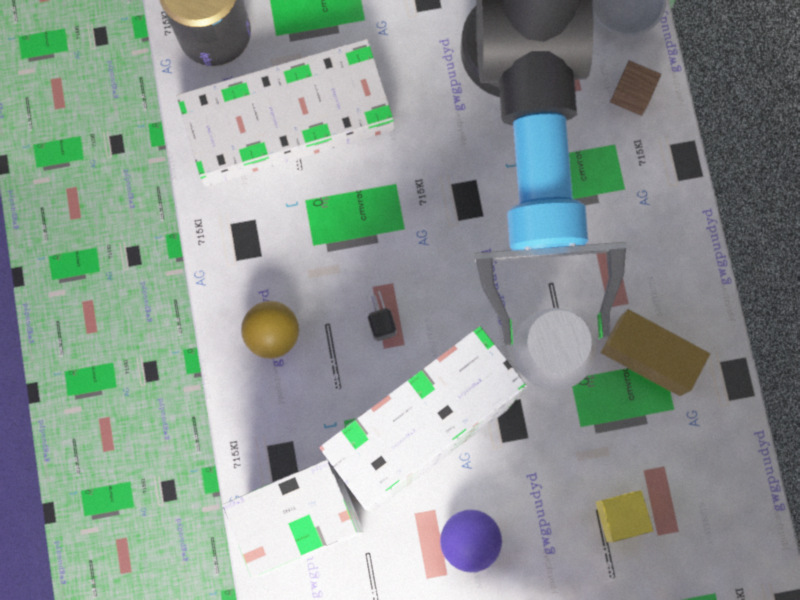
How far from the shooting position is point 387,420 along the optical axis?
38.96 inches

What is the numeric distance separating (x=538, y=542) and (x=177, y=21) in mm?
586

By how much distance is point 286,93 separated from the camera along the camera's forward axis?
48.13 inches

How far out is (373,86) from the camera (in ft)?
4.013

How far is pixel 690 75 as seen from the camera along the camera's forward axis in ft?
5.809

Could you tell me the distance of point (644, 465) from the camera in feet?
3.916

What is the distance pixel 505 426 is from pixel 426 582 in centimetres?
16.3

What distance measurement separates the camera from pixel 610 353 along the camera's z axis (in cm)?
119.1

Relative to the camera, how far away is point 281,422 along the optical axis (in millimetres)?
1203

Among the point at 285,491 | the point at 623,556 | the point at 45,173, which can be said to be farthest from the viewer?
the point at 45,173

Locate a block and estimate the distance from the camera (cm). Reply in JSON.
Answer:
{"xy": [655, 353], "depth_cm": 116.2}

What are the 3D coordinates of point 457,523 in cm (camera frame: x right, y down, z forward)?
(5.2, 20.1, 113.7)

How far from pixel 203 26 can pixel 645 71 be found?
1.390 feet

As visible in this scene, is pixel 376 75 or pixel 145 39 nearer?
pixel 376 75

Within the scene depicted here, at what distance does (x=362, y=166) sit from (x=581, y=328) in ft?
1.259

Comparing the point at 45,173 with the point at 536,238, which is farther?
the point at 45,173

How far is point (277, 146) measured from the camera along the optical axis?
1213mm

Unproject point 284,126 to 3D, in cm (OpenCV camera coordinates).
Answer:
(-11.1, -16.7, 121.7)
